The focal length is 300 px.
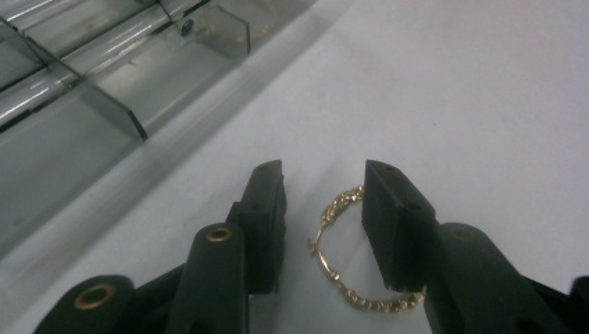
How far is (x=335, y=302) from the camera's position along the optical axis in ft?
0.329

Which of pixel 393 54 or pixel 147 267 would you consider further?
pixel 393 54

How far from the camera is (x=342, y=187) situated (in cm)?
12.0

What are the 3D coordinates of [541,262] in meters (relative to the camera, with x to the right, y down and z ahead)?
(0.091, 0.035, 0.110)

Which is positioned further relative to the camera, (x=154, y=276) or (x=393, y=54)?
(x=393, y=54)

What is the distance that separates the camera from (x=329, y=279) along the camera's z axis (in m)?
0.104

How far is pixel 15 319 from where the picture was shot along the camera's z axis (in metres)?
0.091

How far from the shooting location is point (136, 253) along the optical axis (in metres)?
0.102

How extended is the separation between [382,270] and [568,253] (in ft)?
0.278

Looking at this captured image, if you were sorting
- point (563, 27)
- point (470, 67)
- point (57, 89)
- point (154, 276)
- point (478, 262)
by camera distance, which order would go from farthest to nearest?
point (563, 27)
point (470, 67)
point (57, 89)
point (154, 276)
point (478, 262)

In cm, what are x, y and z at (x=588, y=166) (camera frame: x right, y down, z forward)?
(12.9, 0.0, 13.2)

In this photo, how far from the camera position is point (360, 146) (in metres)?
0.129

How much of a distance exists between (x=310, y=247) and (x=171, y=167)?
6.2 cm

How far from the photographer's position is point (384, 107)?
0.462ft

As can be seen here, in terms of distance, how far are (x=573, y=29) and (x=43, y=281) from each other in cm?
28.5

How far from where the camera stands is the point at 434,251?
0.067 metres

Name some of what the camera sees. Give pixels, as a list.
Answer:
- gold chain bracelet (338, 205)

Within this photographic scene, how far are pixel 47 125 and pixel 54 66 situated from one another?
27mm
